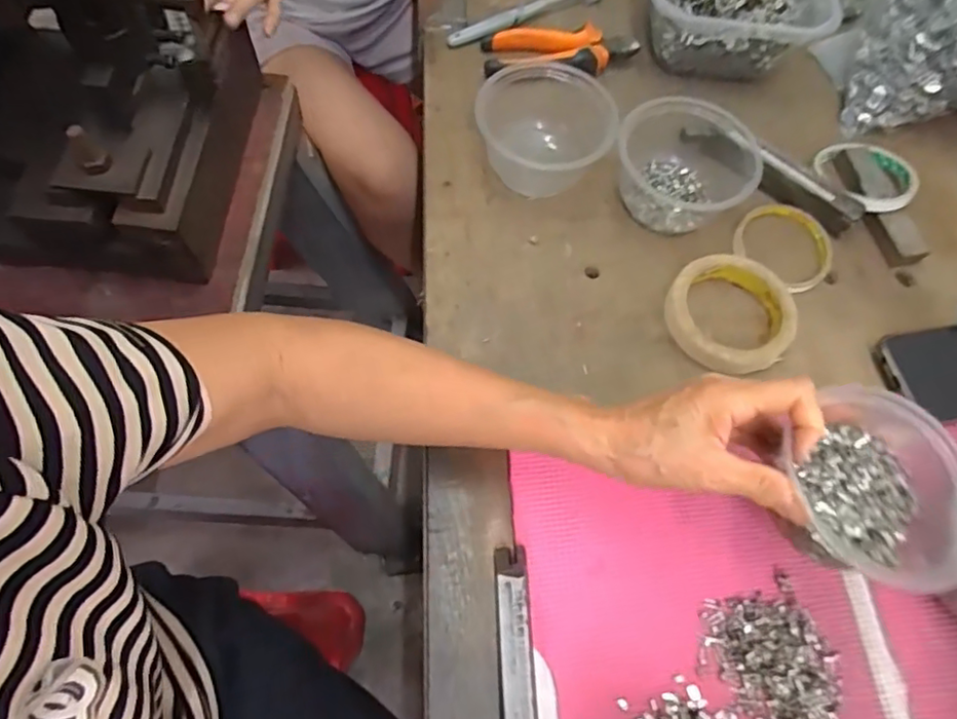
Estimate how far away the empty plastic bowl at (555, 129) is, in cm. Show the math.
Endpoints: (476, 122), (619, 122)
True size ≈ 12.3 cm
Size in pixels = 619 - 476 = 143 px
Focal length ≈ 620 px
Depth = focal length × true size / size in pixels = 620 × 12.3 / 143 = 53.3 cm
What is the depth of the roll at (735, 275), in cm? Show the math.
Endpoints: (664, 313), (797, 313)
True size ≈ 10.7 cm
Size in pixels = 797 - 664 = 133 px
Depth = focal length × true size / size in pixels = 620 × 10.7 / 133 = 49.9 cm
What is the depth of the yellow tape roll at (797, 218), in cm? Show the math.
Endpoints: (744, 214), (829, 273)
True size ≈ 9.0 cm
Size in pixels = √((829 - 744)² + (273 - 214)²) = 103 px
Depth = focal length × true size / size in pixels = 620 × 9.0 / 103 = 54.2 cm
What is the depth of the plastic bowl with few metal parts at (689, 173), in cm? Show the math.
Endpoints: (620, 165), (762, 165)
True size ≈ 12.3 cm
Size in pixels = 762 - 620 = 142 px
Depth = focal length × true size / size in pixels = 620 × 12.3 / 142 = 53.7 cm
